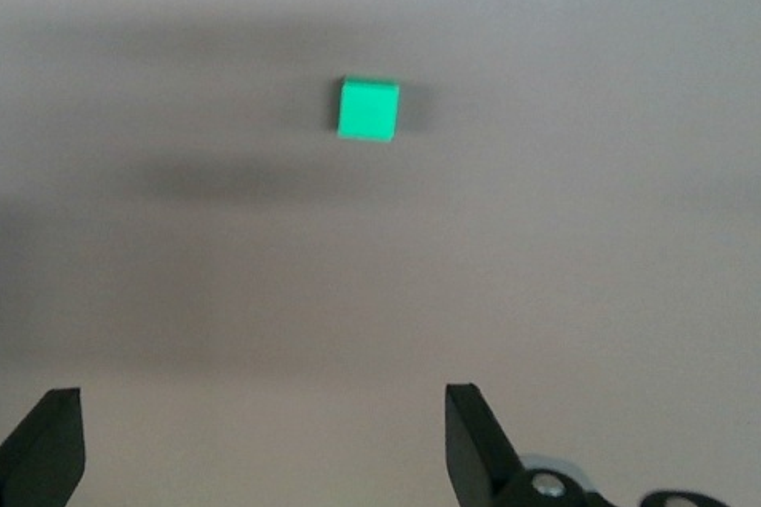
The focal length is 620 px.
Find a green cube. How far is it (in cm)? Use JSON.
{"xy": [370, 104], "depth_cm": 40.4}
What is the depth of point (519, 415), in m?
0.504
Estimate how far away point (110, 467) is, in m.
0.568
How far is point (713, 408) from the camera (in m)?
0.483
